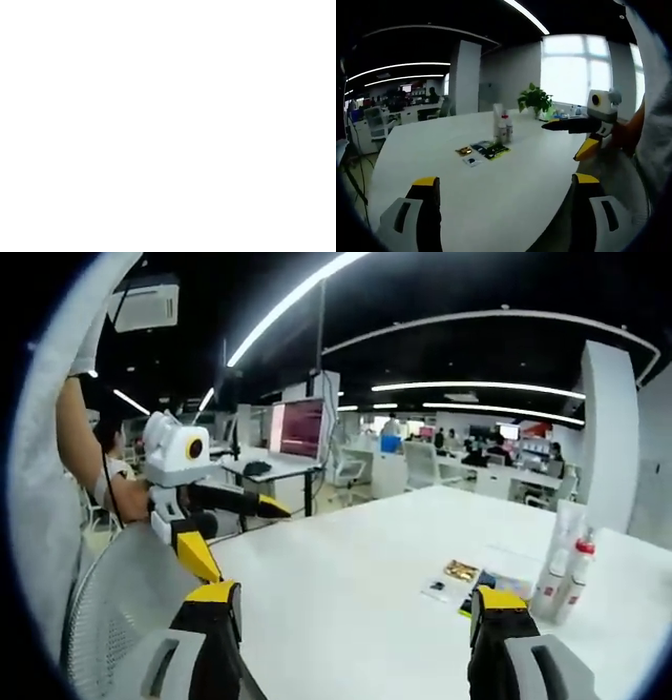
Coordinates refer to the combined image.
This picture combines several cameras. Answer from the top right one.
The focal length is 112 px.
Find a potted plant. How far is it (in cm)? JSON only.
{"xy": [535, 100], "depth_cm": 112.6}
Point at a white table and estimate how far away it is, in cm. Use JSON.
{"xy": [441, 157], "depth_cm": 36.4}
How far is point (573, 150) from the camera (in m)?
0.457
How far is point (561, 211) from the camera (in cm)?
17.5
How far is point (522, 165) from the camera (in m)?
0.367
